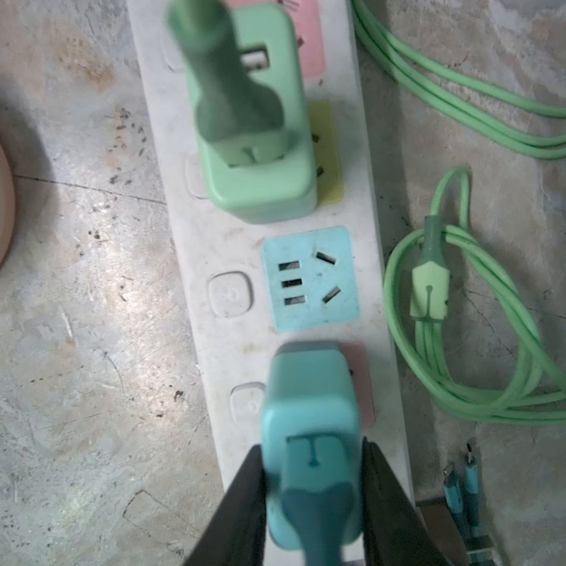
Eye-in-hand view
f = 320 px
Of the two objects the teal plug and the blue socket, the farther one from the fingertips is the blue socket.
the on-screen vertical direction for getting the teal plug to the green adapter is up
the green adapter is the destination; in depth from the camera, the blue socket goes closer
